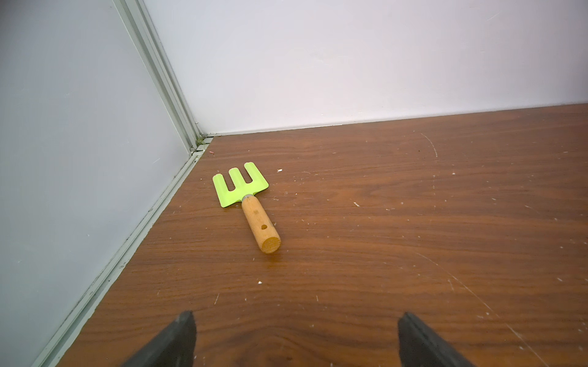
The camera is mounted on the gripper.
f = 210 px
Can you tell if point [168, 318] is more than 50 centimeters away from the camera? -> no
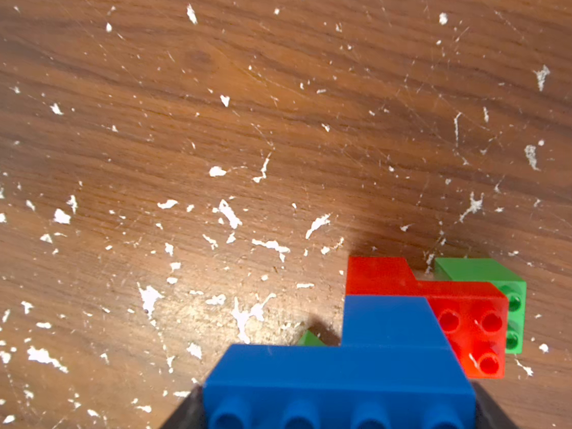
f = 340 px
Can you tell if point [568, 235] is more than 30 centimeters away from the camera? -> no
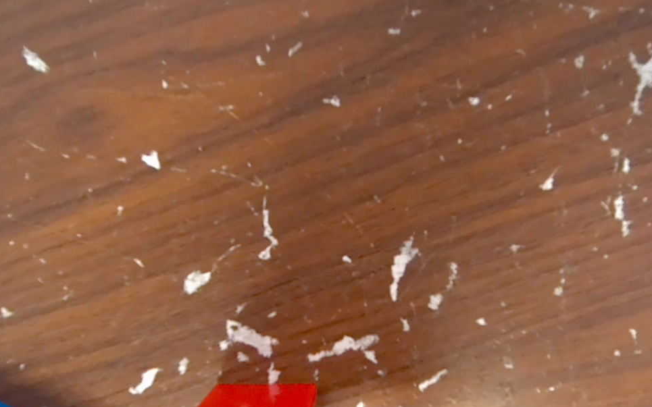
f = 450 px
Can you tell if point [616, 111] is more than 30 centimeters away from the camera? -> no
